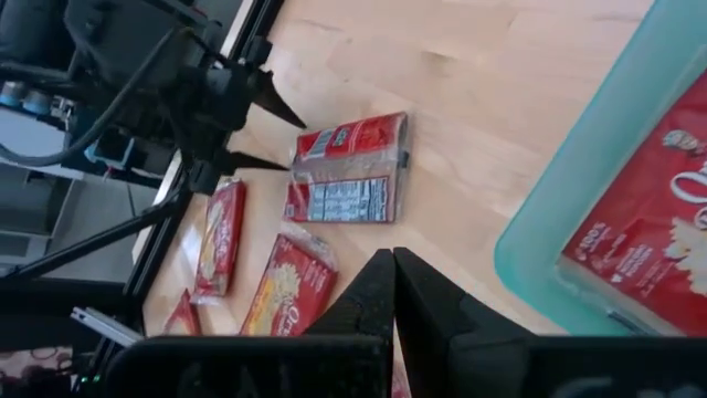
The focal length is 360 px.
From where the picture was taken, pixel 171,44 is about 274 mm away.
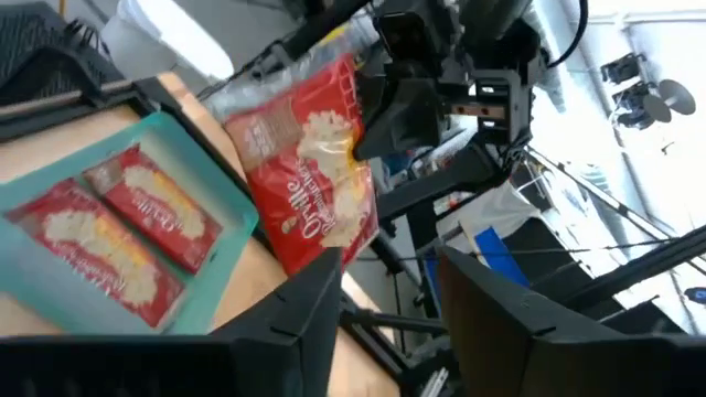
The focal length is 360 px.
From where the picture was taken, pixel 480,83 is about 269 mm away.
